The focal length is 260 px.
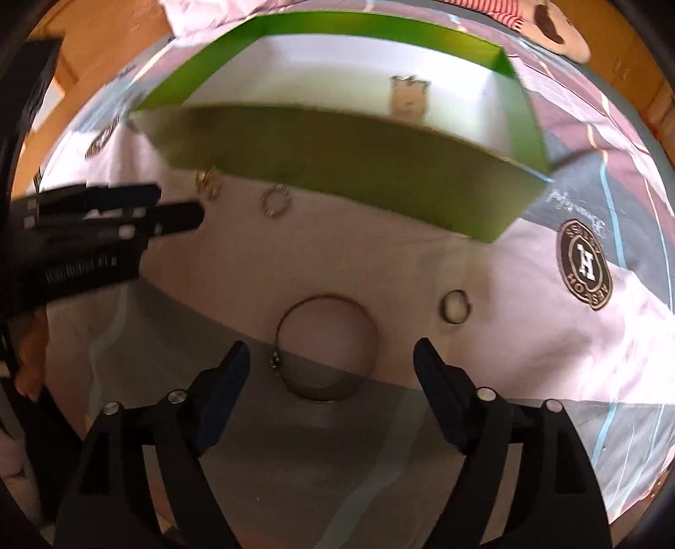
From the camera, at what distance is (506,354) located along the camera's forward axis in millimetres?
129

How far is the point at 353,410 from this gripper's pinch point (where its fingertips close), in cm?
3.8

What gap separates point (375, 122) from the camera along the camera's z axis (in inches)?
3.85

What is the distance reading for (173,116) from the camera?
0.397 ft

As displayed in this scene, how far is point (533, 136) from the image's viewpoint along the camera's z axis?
0.099 metres

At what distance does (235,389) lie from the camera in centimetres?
8.8

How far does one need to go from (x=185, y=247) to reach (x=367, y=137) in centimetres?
14.0

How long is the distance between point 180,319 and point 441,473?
0.188 m

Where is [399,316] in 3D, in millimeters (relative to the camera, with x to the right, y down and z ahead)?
(37, 23, 141)

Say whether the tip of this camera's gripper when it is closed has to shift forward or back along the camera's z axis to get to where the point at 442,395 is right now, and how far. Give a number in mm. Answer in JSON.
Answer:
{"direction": "back", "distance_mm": 51}

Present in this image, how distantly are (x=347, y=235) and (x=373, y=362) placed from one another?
77mm

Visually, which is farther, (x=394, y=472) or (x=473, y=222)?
(x=473, y=222)

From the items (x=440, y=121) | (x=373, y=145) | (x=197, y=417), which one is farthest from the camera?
(x=440, y=121)

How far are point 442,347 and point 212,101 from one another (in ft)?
0.980

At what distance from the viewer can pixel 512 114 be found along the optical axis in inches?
5.02

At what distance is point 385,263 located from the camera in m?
0.151

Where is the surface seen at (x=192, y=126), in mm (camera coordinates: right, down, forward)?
(-91, -96, 129)

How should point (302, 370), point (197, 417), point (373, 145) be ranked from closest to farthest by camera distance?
point (197, 417), point (373, 145), point (302, 370)

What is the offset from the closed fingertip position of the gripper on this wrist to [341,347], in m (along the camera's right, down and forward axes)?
(0.003, 0.003, 0.009)

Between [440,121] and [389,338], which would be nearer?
[389,338]

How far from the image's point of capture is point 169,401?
6.5cm

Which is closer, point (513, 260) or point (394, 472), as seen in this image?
point (394, 472)

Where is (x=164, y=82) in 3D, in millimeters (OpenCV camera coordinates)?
(-142, -163, 137)

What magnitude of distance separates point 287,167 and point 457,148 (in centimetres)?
10.1

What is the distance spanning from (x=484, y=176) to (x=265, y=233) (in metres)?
0.131

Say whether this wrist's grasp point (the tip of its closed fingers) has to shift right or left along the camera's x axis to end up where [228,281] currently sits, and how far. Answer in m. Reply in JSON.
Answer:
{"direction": "left", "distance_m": 0.067}

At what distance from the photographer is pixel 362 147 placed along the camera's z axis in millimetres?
115
